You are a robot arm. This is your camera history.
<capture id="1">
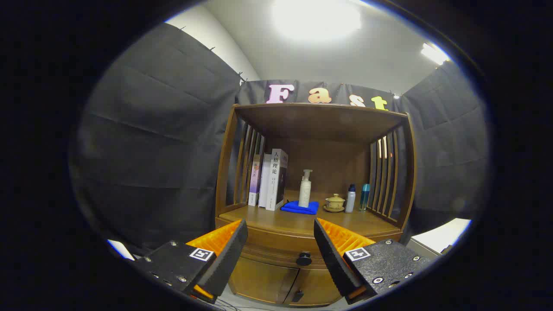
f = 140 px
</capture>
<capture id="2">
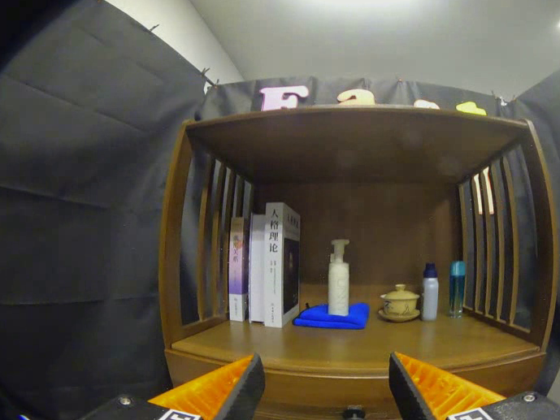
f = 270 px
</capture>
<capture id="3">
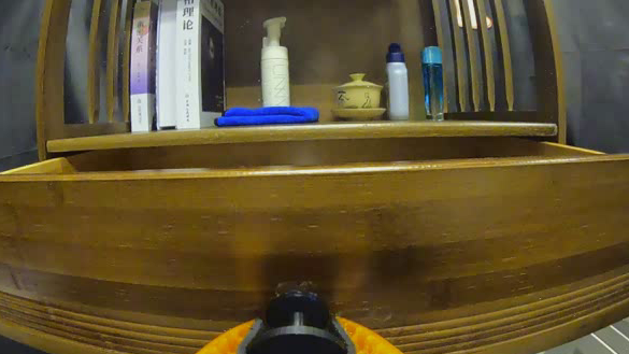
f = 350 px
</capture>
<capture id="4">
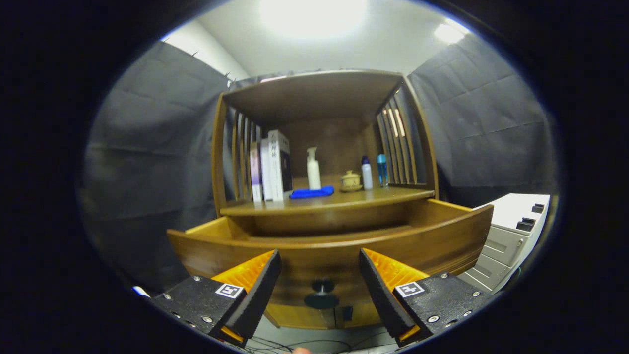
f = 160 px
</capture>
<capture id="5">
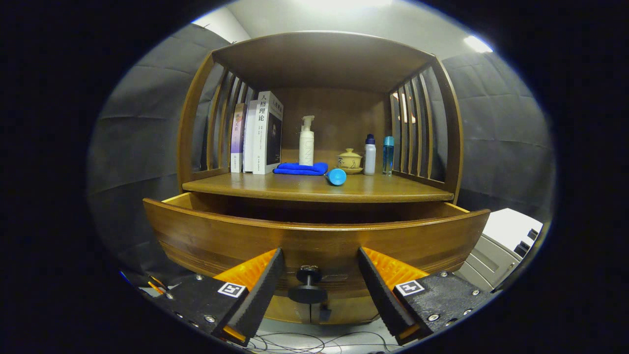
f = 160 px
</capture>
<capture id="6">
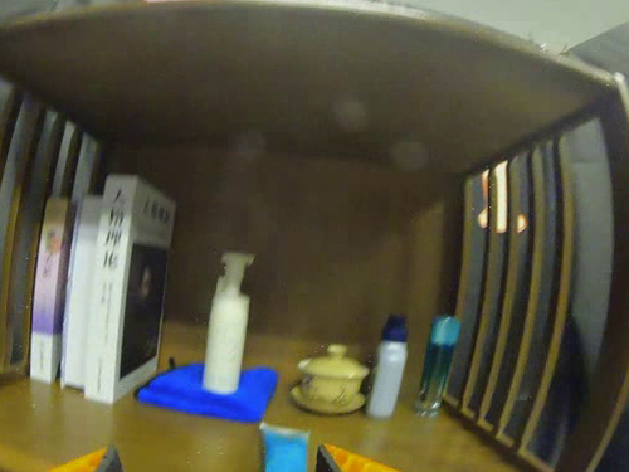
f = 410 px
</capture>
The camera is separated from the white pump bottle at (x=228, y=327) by forty-four centimetres.
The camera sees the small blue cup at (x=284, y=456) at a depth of twenty-six centimetres.
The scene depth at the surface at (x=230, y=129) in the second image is forty-one centimetres.
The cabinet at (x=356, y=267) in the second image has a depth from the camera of sixty centimetres.
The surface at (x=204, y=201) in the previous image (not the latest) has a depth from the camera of twenty-eight centimetres.
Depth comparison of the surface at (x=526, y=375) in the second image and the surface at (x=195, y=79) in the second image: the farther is the surface at (x=195, y=79) in the second image.
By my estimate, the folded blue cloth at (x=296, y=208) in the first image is fifty centimetres from the camera.
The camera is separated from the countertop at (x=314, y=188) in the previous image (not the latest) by twenty-seven centimetres.
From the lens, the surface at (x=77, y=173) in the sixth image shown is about forty-six centimetres away.
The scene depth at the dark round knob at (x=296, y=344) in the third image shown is twelve centimetres.
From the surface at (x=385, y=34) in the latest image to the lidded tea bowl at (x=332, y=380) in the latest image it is thirty-eight centimetres.
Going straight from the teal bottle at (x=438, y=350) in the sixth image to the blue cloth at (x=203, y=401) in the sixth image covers twenty-eight centimetres.
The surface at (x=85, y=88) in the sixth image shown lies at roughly thirty-five centimetres from the camera.
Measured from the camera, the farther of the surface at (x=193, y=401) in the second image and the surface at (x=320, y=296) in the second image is the surface at (x=320, y=296) in the second image.
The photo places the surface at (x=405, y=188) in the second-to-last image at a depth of twenty-eight centimetres.
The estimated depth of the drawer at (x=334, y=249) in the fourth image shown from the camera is fourteen centimetres.
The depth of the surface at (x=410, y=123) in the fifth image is thirty-nine centimetres.
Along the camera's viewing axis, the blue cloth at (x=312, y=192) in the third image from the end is fifty-three centimetres out.
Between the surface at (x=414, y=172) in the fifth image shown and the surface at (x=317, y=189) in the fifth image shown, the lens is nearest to the surface at (x=317, y=189) in the fifth image shown.
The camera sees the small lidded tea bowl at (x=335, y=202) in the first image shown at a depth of forty-nine centimetres.
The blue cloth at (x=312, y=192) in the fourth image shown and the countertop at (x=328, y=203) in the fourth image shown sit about eighteen centimetres from each other.
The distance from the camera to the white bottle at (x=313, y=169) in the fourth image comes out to fifty-eight centimetres.
